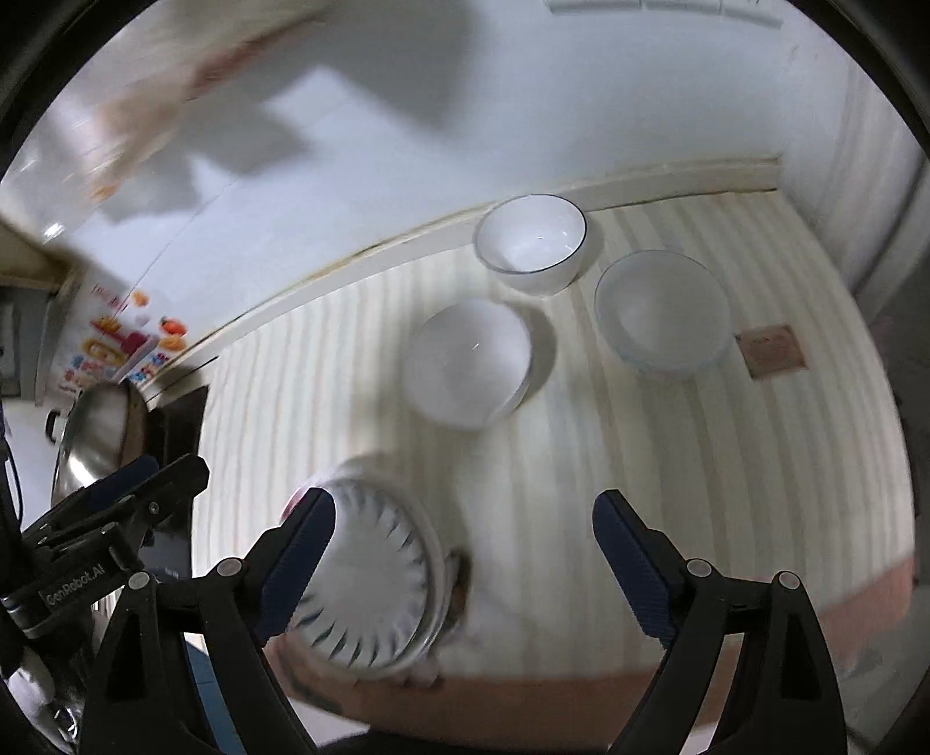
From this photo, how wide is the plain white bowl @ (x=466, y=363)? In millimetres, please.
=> 123 millimetres
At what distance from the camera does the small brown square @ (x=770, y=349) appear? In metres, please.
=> 0.259 metres
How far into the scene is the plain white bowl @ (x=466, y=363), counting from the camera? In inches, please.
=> 14.5 inches
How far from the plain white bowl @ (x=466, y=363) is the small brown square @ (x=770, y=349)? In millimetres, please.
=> 323 millimetres
